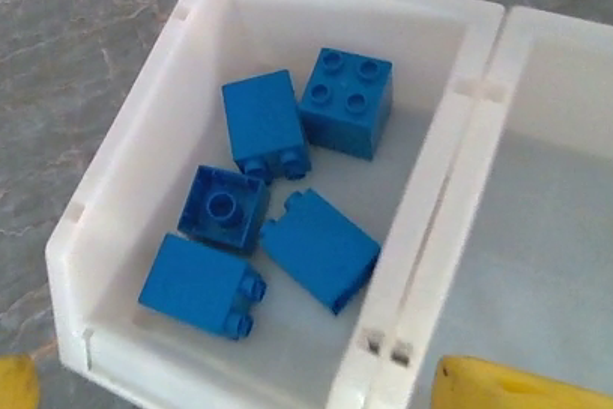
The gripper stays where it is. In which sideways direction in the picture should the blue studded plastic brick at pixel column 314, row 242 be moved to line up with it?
left
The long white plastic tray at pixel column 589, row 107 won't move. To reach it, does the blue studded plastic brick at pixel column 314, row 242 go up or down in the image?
up
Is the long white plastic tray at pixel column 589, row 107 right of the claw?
Yes.
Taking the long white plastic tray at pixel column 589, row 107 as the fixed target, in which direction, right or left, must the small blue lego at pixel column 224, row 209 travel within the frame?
right
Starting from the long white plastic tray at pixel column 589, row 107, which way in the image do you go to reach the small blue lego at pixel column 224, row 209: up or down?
down
